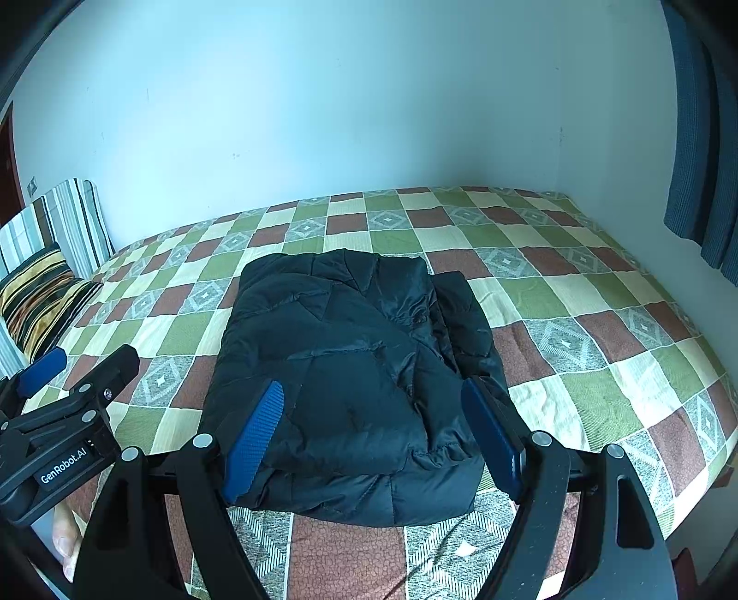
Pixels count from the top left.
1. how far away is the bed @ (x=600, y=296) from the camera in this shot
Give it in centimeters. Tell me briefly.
Roughly 37.5 cm.
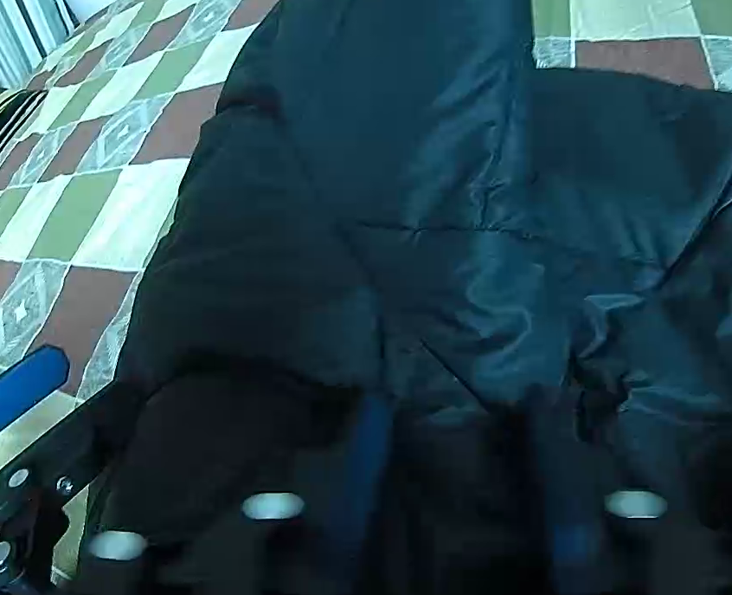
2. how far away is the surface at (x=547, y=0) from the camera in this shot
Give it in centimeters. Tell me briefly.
Roughly 37.0 cm.
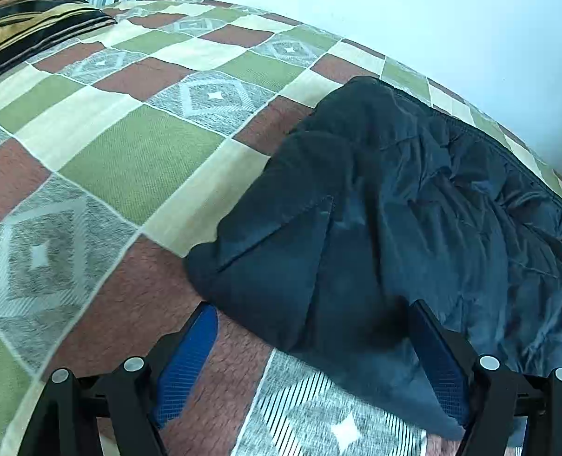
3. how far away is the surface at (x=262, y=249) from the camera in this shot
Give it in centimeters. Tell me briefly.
Roughly 12.8 cm.
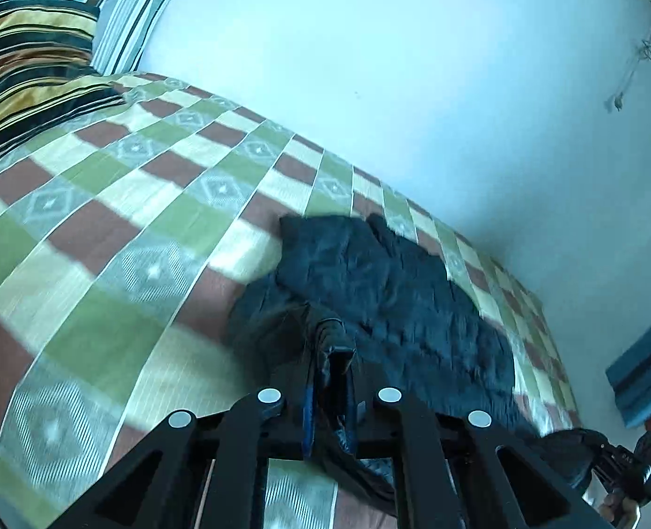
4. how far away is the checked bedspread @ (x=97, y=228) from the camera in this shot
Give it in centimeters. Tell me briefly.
Roughly 28.3 cm.
